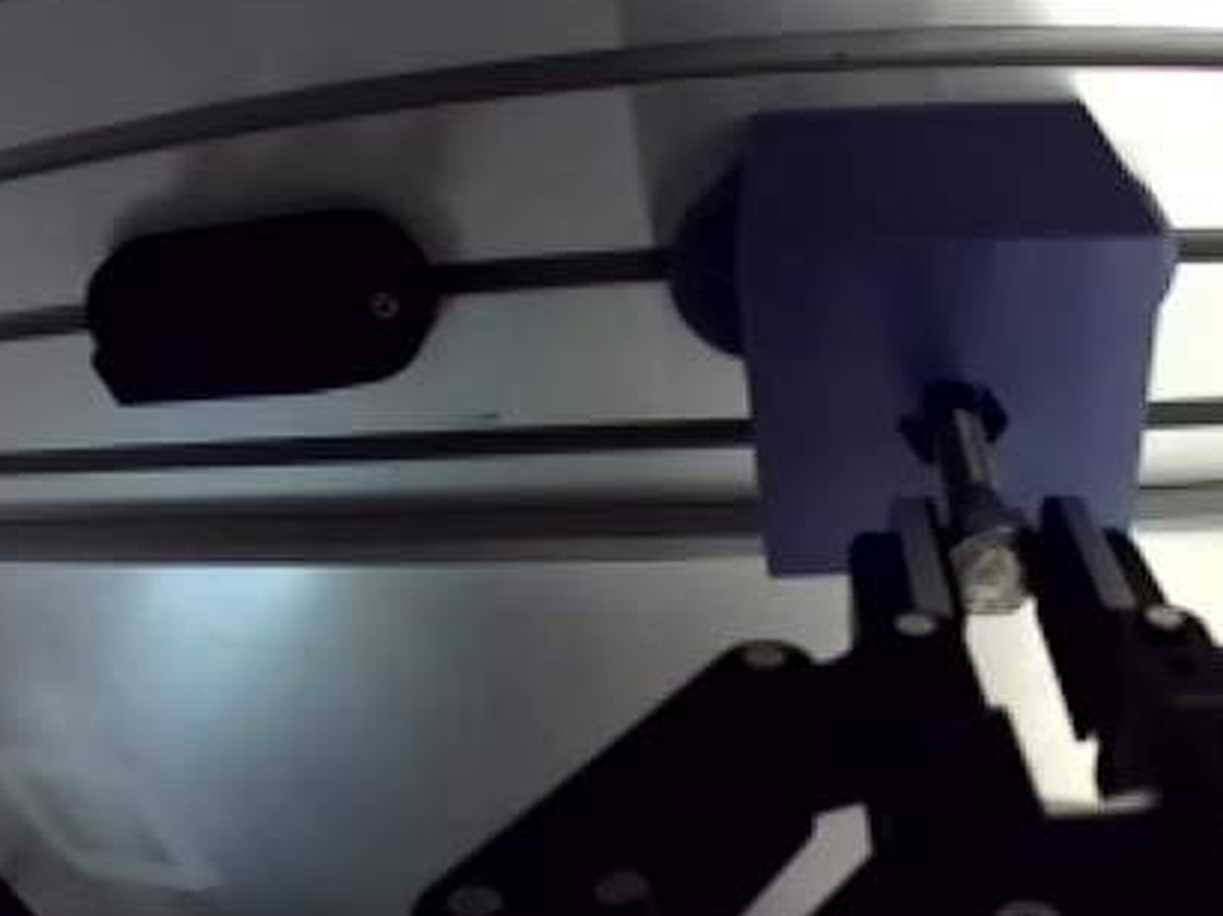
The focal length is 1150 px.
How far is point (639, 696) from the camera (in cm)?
34.7
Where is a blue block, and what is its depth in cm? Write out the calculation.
Position in the image: (959, 252)
Opposite edges: (745, 347), (1155, 315)
Size in the image = sqrt((1155 - 745)**2 + (347 - 315)**2) = 411 px
Real size ~ 7.3 cm
Distance = focal length * real size / size in the image = 1150 * 7.3 / 411 = 20.4 cm
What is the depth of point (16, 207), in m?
0.260
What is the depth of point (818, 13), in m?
0.234
